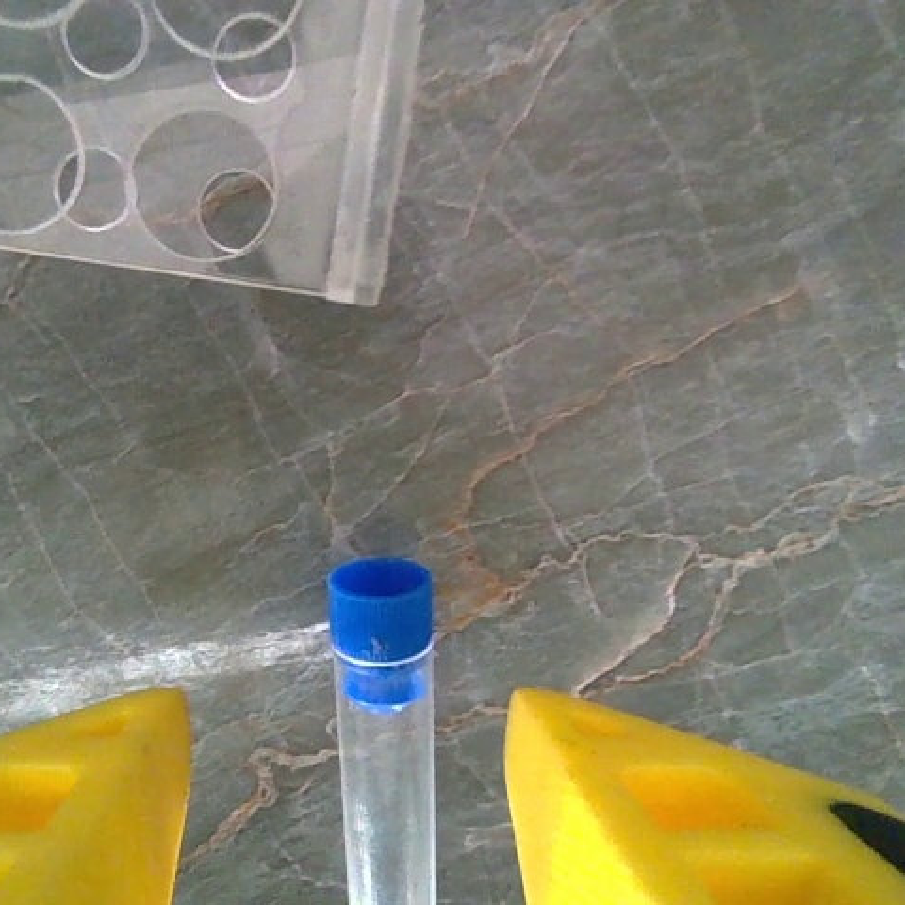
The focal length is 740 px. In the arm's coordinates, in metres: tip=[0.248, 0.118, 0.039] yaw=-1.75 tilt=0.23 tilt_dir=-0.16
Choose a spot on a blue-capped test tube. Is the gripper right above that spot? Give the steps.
Blue-capped test tube: at (379, 794)
Where the gripper would land: (351, 666)
Gap right in the image ≈ 0.005 m
Gap up in the image ≈ -0.032 m
Image right, in the arm's axes = (cos(yaw), sin(yaw)) = (cos(-1.75), sin(-1.75)) = (-0.178, -0.984)
Image up, in the arm's axes = (-sin(yaw), cos(yaw)) = (0.984, -0.178)
Move = gap right · image right + gap up · image up = 0.005 · (-0.178, -0.984) + (-0.032) · (0.984, -0.178) = (-0.032, 0.001) m
New position = tip + move = (0.248, 0.118) + (-0.032, 0.001) = (0.216, 0.119) m
Length of the move = √((-0.032)² + 0.001²) = 0.032 m
Lined up (within 0.02 m)? 0.032 ≥ 0.02, so no
